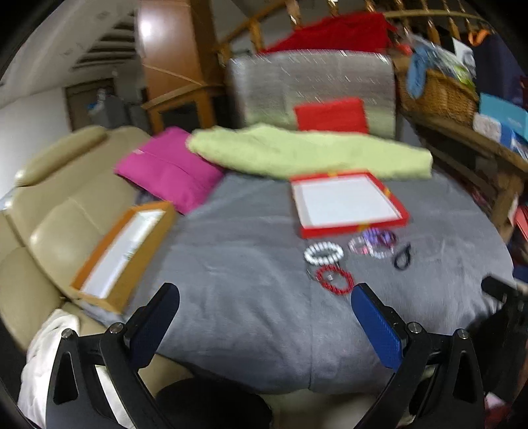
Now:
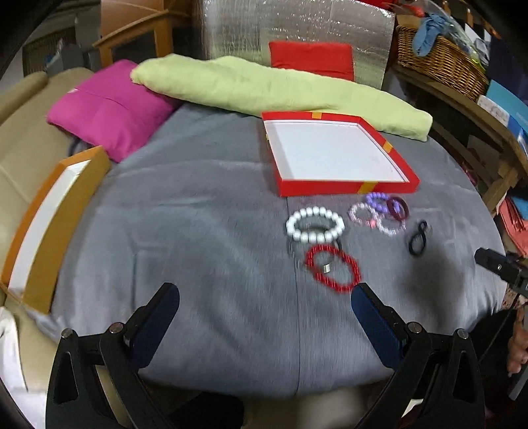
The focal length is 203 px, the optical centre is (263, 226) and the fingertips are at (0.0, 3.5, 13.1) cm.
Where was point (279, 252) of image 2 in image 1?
[300, 271]
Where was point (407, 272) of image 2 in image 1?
[391, 282]
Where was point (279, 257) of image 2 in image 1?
[299, 273]
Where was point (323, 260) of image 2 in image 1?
[328, 275]
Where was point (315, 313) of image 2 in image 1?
[322, 307]
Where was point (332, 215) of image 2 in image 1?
[334, 247]
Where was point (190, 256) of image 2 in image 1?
[244, 275]
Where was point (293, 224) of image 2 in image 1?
[309, 253]
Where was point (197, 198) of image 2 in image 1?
[248, 241]
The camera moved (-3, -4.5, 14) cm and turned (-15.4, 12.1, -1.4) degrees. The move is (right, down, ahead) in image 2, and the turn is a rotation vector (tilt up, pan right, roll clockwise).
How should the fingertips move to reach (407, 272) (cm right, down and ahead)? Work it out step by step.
Same point in image 1: (391, 282)
Lens distortion: large, but it mostly cancels out here
With the camera's turn undone = (391, 282) rotated by (15.4, -12.1, 1.4) degrees = (333, 226)
Disparity in x = 333 - 407 = -74 px
Pixels from centre = 333 - 263 = 70 px
Depth = (focal length · move right - pixels from centre · move ahead) / disparity = (203 · (-3) - 70 · 14) / (-74) = (-609 - 980) / (-74) = -1589 / (-74) = 21.5 cm
Right of the camera ≈ 19.0 cm
Down from the camera ≈ 6.1 cm
From the fingertips = (right, down, depth) - fingertips = (19.0, 6.1, 21.5) - (0.0, 3.5, 13.1) = (19.0, 2.6, 8.4) cm
If I closed now, would that point be between the fingertips? no
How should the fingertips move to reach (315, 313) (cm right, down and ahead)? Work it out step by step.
Same point in image 1: (322, 307)
Lens distortion: small
With the camera's turn undone = (322, 307) rotated by (15.4, -12.1, 1.4) degrees = (274, 248)
Disparity in y = 248 - 313 = -65 px
Pixels from centre = 248 - 226 = 22 px
Depth = (focal length · move down - pixels from centre · move ahead) / disparity = (203 · (-4.5) - 22 · 14) / (-65) = (-913.5 - 308) / (-65) = -1221.5 / (-65) = 18.8 cm
Right of the camera ≈ 5.2 cm
Down from the camera ≈ 8.8 cm
From the fingertips = (right, down, depth) - fingertips = (5.2, 8.8, 18.8) - (0.0, 3.5, 13.1) = (5.2, 5.3, 5.7) cm
If I closed now, would that point be between the fingertips? no
